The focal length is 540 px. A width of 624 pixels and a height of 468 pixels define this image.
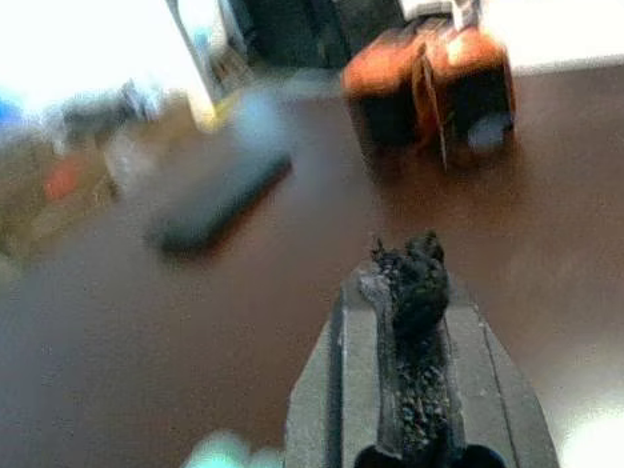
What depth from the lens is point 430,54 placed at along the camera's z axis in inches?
14.98

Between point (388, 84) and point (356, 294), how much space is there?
32.6 centimetres

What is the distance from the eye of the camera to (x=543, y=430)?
0.07m

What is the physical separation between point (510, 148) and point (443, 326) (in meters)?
0.28

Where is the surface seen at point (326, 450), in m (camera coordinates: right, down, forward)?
(0.002, 0.027, 0.069)

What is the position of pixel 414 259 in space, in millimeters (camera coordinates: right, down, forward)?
(19, 5, 98)

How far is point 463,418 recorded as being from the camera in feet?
0.23

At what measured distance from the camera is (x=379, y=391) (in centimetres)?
7.5

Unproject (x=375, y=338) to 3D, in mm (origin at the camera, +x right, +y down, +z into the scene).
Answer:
(10, 16, 83)

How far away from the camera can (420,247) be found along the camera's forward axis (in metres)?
0.10

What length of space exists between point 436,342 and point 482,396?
1.2 cm

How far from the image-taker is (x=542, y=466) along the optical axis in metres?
0.07

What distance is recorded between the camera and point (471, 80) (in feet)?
1.22

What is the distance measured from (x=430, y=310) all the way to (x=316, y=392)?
23 millimetres

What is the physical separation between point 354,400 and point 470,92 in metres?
0.34

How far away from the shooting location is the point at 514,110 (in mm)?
372

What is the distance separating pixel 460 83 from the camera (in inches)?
14.69
